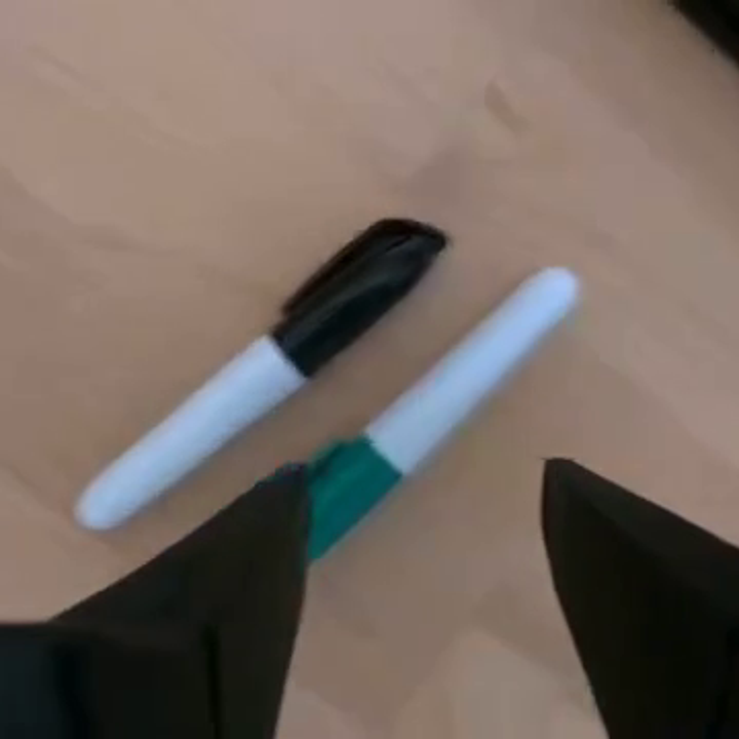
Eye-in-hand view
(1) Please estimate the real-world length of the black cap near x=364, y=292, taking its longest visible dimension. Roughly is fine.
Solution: 0.04 metres.
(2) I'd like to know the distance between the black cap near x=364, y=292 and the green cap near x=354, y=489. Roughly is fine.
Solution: 0.04 metres.
